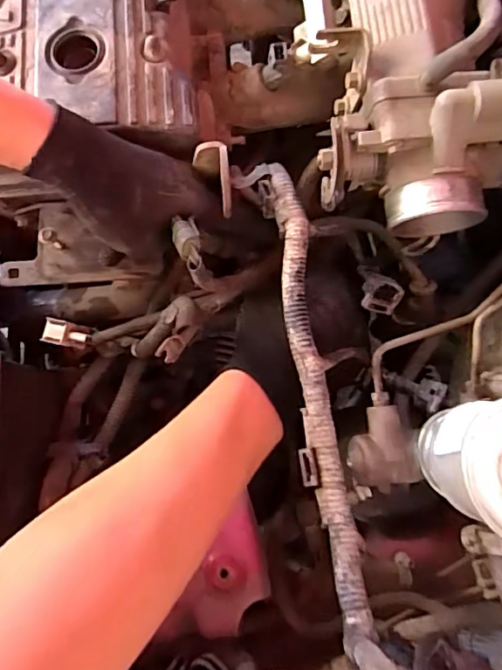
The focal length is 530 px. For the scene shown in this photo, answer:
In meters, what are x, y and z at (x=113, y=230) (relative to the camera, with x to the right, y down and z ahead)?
(-0.082, -0.065, 0.309)

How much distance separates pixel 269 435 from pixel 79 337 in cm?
18.7

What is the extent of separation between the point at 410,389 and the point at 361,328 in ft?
0.17

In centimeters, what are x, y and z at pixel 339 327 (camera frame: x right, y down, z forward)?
(5.9, -1.0, 36.8)

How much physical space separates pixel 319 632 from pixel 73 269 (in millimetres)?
324

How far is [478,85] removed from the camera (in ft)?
0.94

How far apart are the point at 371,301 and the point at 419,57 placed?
16.0cm

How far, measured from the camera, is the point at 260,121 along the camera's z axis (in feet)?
1.36

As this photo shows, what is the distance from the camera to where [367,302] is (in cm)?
36.7

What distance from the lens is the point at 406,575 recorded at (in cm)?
46.2

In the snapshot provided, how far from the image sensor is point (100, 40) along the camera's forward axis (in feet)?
1.10

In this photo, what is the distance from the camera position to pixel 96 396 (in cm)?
51.5

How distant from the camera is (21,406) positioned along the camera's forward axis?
0.48 meters

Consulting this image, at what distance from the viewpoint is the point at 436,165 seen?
1.016ft

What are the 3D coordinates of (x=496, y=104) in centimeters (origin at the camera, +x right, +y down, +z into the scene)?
(14.0, -13.4, 28.9)

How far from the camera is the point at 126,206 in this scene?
0.30m
